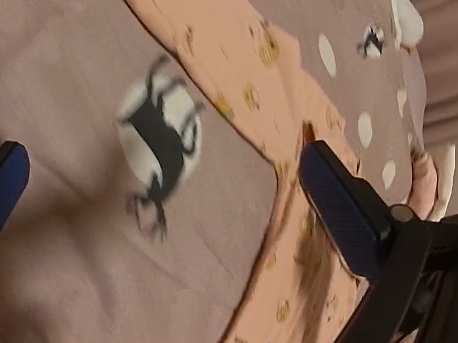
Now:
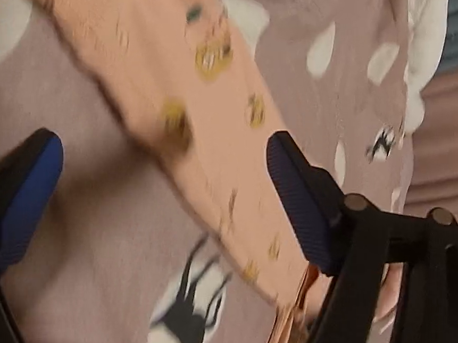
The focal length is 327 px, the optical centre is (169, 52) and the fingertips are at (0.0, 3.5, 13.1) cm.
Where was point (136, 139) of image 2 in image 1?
out of view
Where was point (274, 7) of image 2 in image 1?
out of view
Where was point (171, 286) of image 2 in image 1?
[135, 89]
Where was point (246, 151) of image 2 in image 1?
[199, 0]
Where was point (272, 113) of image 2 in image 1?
out of view
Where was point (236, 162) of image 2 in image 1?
[190, 5]
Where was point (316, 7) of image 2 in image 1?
out of view
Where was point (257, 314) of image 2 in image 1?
[245, 160]
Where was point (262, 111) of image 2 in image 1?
out of view
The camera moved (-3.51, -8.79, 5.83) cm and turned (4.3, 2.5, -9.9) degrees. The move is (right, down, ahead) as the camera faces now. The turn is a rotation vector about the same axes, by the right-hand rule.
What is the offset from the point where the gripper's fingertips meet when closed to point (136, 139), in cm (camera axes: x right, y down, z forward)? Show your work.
In image 1: out of view, so can't triangulate
Depth by eye ≈ 14.1 cm
Right of the camera = (x - centre x) × depth / focal length = (136 - 169) × 14.1 / 327 = -1.4 cm
Down from the camera = (y - centre y) × depth / focal length = (139 - 52) × 14.1 / 327 = 3.8 cm
Offset = (right, down, depth) - fingertips = (-1.4, 3.8, 14.1) - (0.0, 3.5, 13.1) = (-1.4, 0.3, 1.0) cm
Between the fingers? maybe
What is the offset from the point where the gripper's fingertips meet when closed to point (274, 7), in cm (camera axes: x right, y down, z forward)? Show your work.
In image 1: out of view, so can't triangulate
Depth by eye ≈ 27.0 cm
Right of the camera ≈ 9.1 cm
Down from the camera ≈ -3.9 cm
Offset = (right, down, depth) - fingertips = (9.1, -3.9, 27.0) - (0.0, 3.5, 13.1) = (9.1, -7.4, 13.9) cm
Between the fingers? no
